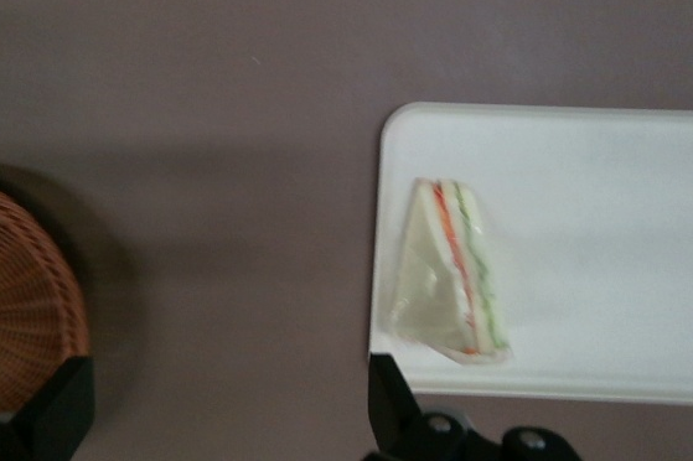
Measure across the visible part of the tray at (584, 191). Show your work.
Real span ≈ 26.5 cm
Edges: (530, 395), (539, 108)
Span in the image = √((539 - 530)² + (395 - 108)²) = 287 px
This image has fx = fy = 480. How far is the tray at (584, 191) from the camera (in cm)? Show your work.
Distance from the camera = focal length · real span / span in the image = 480 · 26.5 / 287 = 44.3 cm
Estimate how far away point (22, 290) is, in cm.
43.2
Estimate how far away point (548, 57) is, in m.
0.410
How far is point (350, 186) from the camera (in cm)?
42.8
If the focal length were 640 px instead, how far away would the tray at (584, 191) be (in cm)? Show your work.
Distance from the camera = focal length · real span / span in the image = 640 · 26.5 / 287 = 59.1 cm
